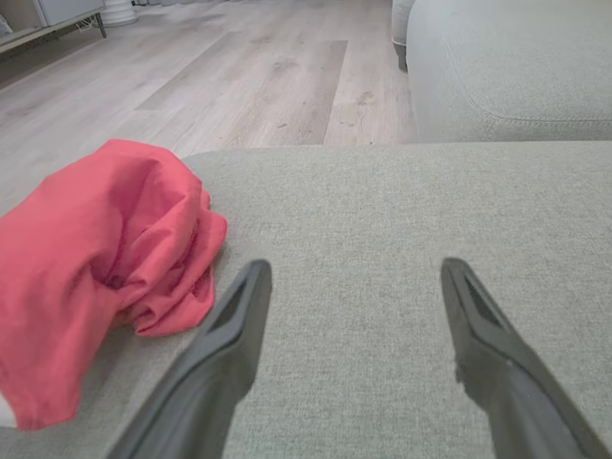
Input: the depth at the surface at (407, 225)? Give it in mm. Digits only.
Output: 287
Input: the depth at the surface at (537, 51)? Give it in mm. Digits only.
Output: 637
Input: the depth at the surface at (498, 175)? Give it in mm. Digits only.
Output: 331
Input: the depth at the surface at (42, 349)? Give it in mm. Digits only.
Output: 189
